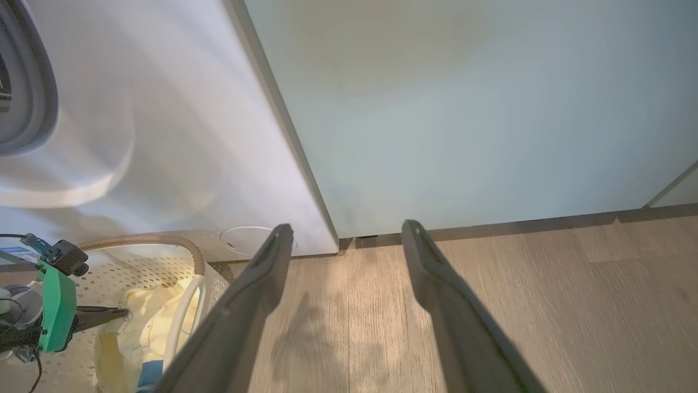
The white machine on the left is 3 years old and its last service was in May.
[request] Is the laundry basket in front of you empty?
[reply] No, it isn't.
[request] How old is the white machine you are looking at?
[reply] The white machine is 3 years old.
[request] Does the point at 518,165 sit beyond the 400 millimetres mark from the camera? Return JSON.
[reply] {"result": false}
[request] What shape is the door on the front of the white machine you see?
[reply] The part of the door in view is curved, suggesting it's round.
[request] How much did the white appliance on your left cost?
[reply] I can't tell its price from this photo.
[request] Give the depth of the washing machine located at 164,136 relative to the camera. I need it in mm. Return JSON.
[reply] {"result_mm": 219}
